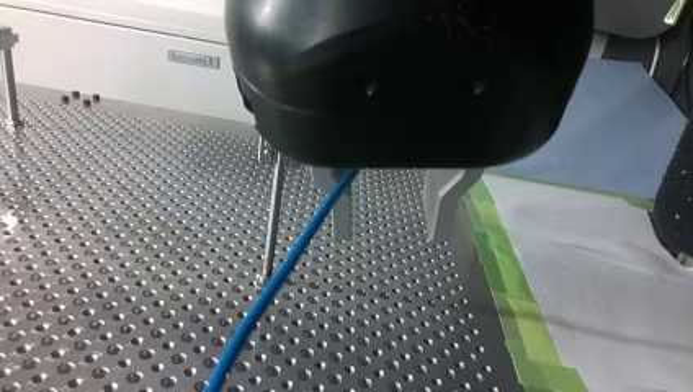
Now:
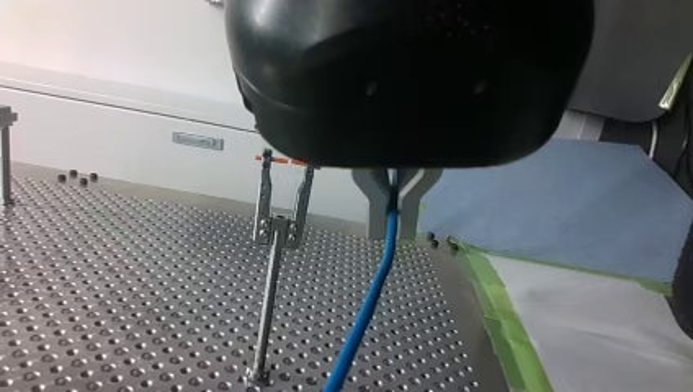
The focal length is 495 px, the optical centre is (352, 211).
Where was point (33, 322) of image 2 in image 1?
[59, 235]
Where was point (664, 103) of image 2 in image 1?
[669, 19]
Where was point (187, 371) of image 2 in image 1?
[203, 277]
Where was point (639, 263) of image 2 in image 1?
[628, 181]
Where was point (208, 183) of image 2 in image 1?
[207, 103]
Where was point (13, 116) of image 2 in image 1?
[15, 38]
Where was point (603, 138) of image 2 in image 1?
[606, 55]
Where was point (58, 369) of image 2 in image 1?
[88, 275]
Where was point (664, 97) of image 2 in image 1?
[669, 12]
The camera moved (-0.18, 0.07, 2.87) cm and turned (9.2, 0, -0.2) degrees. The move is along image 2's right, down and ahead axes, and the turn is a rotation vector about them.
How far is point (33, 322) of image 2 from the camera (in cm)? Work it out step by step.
In image 1: (59, 235)
Lens distortion: small
Without the rotation = (59, 235) rotated by (-9.2, 0, 0.2) degrees = (53, 315)
Parallax in x = 53 - 33 = 20 px
Pixels from centre = 53 - 352 = -299 px
Depth = (focal length · move right - pixels from centre · move ahead) / parallax = (495 · (-0.18) - (-299) · 2.87) / 20 = (-89.1 - (-858.13)) / 20 = 769.03 / 20 = 38.5 cm
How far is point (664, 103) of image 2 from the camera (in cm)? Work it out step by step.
In image 1: (669, 19)
Lens distortion: small
Without the rotation = (669, 19) rotated by (-9.2, 0, 0.2) degrees = (655, 107)
Parallax in x = 655 - 664 = -9 px, too small to triangulate
Estimated depth ≈ 110.3 cm
